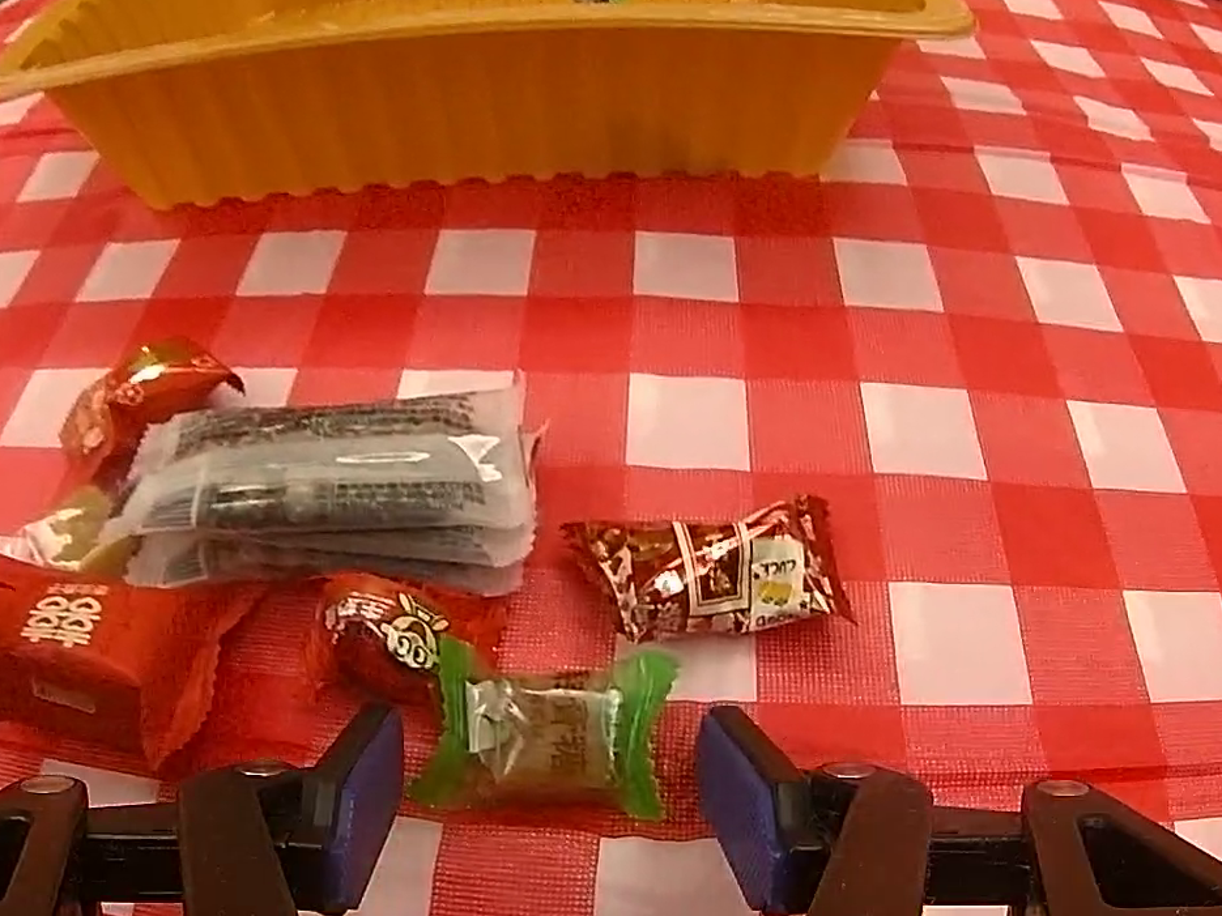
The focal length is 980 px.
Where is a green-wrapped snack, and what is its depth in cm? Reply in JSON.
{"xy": [518, 735], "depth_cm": 16.1}
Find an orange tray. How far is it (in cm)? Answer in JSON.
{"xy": [728, 56], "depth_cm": 23.3}
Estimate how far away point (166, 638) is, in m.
0.167
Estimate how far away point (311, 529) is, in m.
0.188
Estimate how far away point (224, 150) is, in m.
0.263
